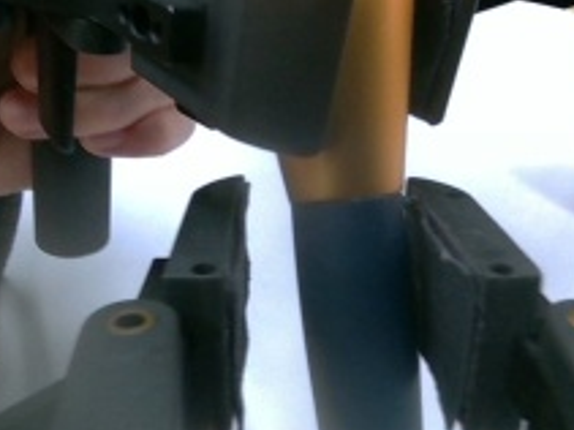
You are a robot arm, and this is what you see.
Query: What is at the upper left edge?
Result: a person's fingers
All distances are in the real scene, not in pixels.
Query: Can you measure point x=9, y=99 to point x=238, y=273? Don't use digits.
Result: Ten centimetres.
Query: What distance separates point x=444, y=382 from point x=23, y=208? Don't use digits.
Result: Thirty-six centimetres.
Query: Given point x=9, y=99 and the dark handle seen at x=357, y=409, return the one closer to the camera.
Result: The dark handle seen at x=357, y=409.
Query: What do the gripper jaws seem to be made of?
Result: They seem to be made of dark plastic.
Query: Find the distance between point x=246, y=55 and the dark handle seen at x=357, y=409. Don't use digits.
Result: Six centimetres.
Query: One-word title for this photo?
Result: Handover
